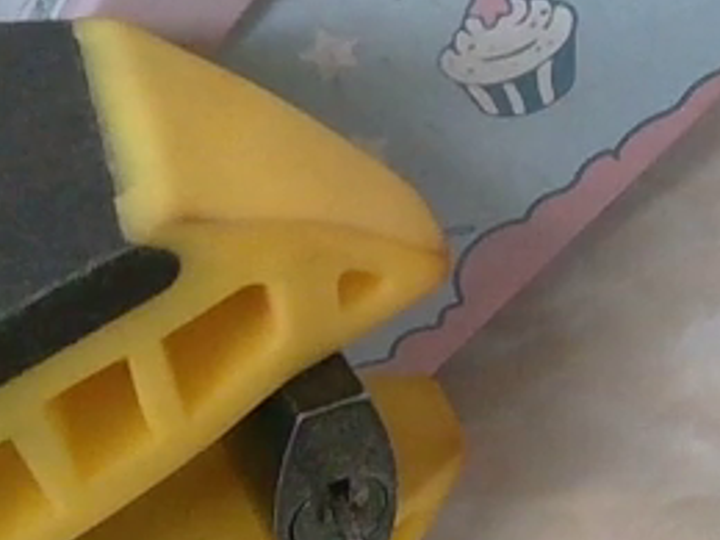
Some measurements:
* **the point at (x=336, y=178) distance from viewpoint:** 10.9 cm
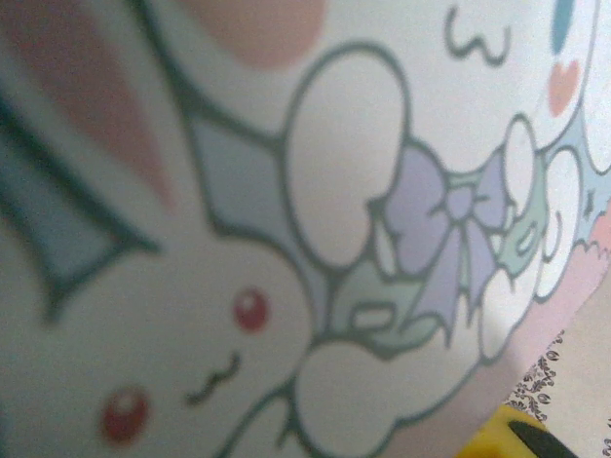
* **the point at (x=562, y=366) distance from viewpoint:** 52.7 cm
